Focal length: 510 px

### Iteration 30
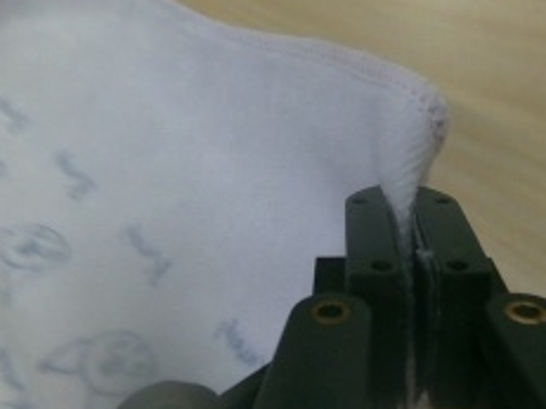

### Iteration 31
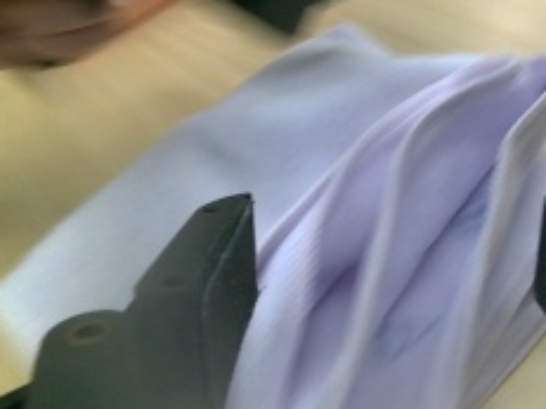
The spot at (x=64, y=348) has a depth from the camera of 0.07 meters.
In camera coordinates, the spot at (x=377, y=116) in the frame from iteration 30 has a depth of 0.13 meters.
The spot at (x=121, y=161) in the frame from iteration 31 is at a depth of 0.31 meters.
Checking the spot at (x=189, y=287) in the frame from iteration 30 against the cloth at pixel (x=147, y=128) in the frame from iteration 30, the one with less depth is the spot at (x=189, y=287) in the frame from iteration 30.
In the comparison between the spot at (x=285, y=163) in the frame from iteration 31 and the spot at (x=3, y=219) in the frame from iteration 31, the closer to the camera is the spot at (x=285, y=163) in the frame from iteration 31.
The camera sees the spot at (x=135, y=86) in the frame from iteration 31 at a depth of 0.36 meters.
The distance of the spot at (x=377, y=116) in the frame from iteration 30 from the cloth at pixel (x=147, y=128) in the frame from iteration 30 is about 0.10 meters.
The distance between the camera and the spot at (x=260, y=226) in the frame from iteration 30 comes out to 0.15 meters.
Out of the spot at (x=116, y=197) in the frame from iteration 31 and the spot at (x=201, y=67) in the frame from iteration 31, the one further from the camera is the spot at (x=201, y=67) in the frame from iteration 31.
